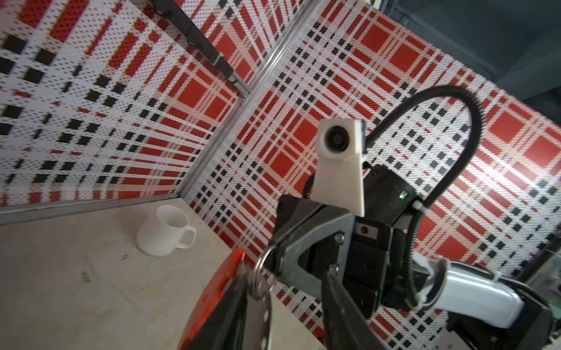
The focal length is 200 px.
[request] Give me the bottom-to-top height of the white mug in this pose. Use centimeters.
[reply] 8.7 centimeters.
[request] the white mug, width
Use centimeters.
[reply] 12.9 centimeters.
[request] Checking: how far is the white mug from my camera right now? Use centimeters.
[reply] 46.0 centimeters.
